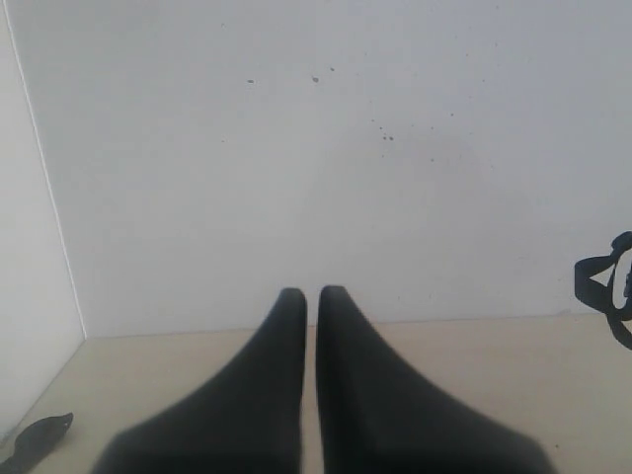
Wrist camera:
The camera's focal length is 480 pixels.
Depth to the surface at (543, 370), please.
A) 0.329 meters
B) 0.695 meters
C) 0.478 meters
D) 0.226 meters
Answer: B
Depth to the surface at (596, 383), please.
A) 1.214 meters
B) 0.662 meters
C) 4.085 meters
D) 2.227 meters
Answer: B
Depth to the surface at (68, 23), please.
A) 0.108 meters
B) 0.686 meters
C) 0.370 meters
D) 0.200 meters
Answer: B
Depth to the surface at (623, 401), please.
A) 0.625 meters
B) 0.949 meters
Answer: A
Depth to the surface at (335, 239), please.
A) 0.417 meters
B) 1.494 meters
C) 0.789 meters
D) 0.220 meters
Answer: C
